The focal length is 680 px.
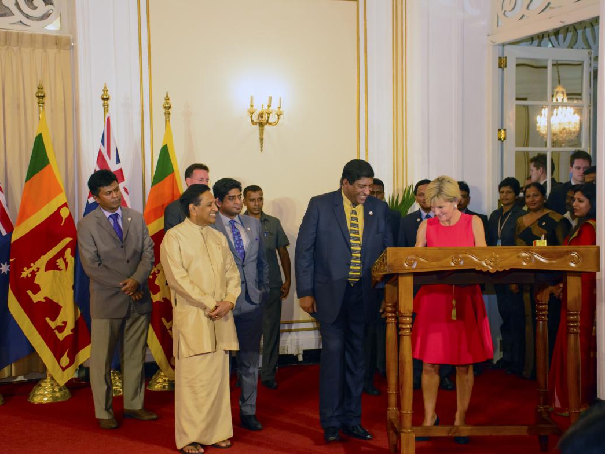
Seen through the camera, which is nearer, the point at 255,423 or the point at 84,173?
the point at 255,423

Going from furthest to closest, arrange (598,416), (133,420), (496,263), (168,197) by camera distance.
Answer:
(168,197), (133,420), (496,263), (598,416)

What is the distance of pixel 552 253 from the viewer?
10.1 feet

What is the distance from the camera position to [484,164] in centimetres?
650

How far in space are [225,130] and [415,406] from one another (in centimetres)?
299

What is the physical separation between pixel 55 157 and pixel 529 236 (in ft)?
12.7

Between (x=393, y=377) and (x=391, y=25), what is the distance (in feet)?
13.3

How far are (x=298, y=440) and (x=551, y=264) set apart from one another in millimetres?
1919

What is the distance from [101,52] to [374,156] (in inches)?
106

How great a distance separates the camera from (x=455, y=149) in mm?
6478

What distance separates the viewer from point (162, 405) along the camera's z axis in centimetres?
496

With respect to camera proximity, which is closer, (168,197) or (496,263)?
(496,263)

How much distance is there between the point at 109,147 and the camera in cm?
540

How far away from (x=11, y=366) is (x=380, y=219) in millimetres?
3453

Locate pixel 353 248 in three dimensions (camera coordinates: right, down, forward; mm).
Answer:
(301, 125, 4018)

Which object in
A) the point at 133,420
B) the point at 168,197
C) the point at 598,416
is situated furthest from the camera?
the point at 168,197

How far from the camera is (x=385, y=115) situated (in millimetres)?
6680

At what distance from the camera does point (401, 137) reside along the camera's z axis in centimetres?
660

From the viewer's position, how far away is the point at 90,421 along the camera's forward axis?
4.56 metres

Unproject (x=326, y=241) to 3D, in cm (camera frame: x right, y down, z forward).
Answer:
(14, 9, 402)

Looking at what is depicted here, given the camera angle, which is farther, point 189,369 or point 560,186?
point 560,186

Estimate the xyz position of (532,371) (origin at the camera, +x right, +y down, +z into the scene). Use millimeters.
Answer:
(1920, 1207, 5682)

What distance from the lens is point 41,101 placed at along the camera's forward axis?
17.3ft
